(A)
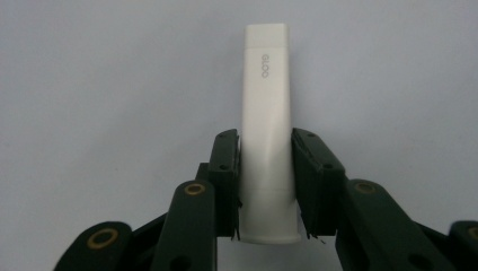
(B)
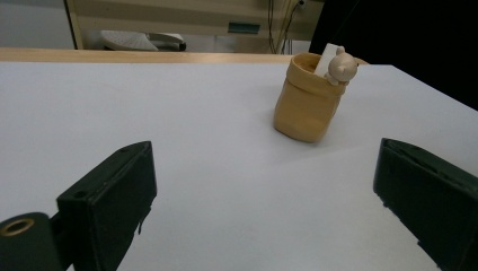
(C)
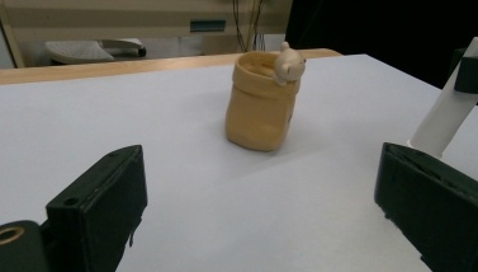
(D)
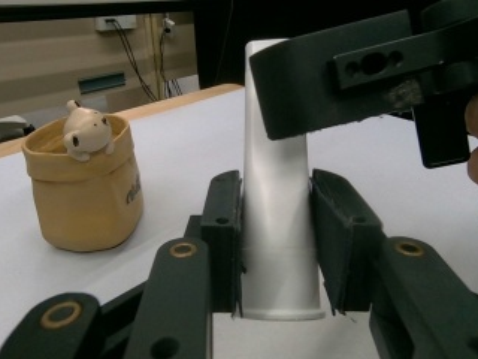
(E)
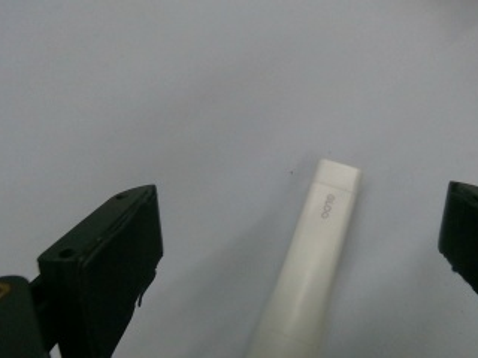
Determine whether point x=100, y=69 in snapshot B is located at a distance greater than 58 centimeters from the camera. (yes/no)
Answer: no
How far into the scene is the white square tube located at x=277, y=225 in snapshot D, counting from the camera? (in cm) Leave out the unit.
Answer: 8.3
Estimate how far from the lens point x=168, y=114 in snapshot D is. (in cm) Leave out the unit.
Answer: 47.5
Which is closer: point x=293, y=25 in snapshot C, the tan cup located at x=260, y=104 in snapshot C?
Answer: tan cup located at x=260, y=104 in snapshot C
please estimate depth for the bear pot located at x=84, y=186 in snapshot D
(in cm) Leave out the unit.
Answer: 21.1
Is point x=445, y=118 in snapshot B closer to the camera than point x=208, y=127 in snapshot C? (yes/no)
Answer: no
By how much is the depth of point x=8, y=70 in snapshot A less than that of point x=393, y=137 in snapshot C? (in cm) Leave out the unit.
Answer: 18.9
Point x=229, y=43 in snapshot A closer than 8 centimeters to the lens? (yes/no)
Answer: no
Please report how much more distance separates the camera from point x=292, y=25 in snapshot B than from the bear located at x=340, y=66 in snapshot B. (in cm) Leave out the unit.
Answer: 133.6
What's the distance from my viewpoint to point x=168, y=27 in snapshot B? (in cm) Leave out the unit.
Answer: 133.6
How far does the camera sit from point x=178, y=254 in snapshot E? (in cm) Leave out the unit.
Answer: 15.0
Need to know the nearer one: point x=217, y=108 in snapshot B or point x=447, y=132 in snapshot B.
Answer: point x=217, y=108 in snapshot B
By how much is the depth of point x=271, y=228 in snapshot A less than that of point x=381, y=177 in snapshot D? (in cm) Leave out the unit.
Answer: 24.9
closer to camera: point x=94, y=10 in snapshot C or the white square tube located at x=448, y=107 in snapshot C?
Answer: white square tube located at x=448, y=107 in snapshot C
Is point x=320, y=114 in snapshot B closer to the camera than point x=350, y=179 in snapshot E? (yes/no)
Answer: no
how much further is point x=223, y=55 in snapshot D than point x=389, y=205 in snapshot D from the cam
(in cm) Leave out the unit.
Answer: 110.6
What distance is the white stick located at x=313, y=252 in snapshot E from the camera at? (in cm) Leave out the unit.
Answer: 12.2
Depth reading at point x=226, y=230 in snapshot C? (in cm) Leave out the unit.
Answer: 20.2
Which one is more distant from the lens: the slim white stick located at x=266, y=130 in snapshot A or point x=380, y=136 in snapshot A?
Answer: point x=380, y=136 in snapshot A
